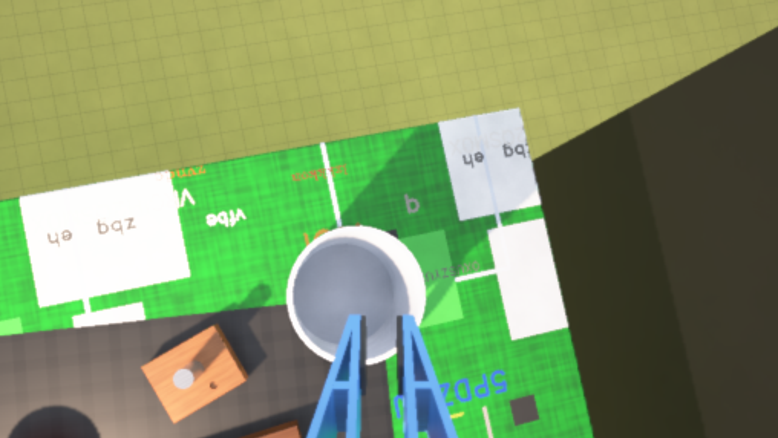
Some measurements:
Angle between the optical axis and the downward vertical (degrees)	12
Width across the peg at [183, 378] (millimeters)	13
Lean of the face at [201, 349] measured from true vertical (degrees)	90
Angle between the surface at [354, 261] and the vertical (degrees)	90
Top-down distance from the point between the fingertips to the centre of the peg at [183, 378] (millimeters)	108
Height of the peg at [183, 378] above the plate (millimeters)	44
